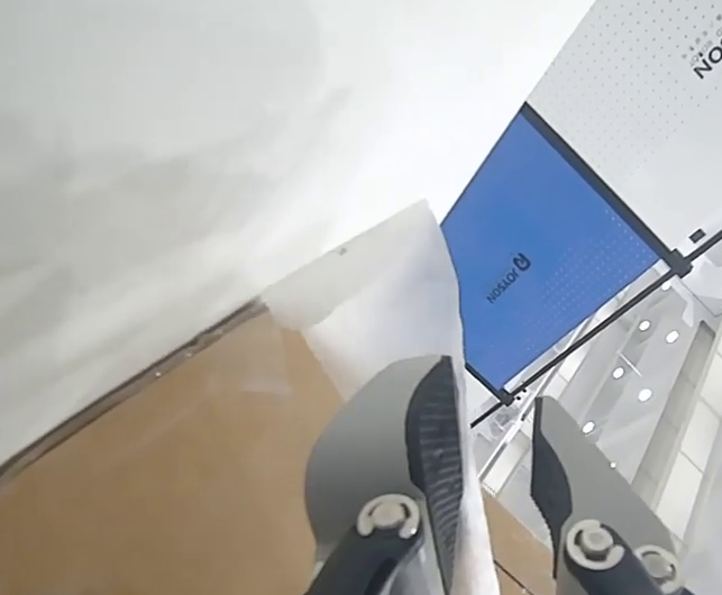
<question>How far would I have to move to get from pixel (161, 188) to pixel (340, 131) in a straight line? Give it in millimeters.</question>
<answer>around 59 mm</answer>
<question>Compare the depth of pixel (482, 287) and pixel (295, 63). Which is farther?</question>
<answer>pixel (482, 287)</answer>
<question>Estimate the distance from the camera to pixel (172, 33). Give it in millimeters.</question>
<answer>around 96 mm</answer>
<question>I'm trying to tell which is farther from the camera, pixel (549, 144) or pixel (161, 188).</question>
<answer>pixel (549, 144)</answer>
<question>What's nearer the camera in this picture, pixel (340, 131) or pixel (550, 272)?</question>
<answer>pixel (340, 131)</answer>
<question>Estimate the real-world distance between pixel (172, 33) and pixel (550, 272). Give it in millimeters.</question>
<answer>around 2711 mm</answer>
<question>What's the length of the vector from pixel (482, 287) to pixel (295, 63)? Give it in millimeters.</question>
<answer>around 2922 mm</answer>
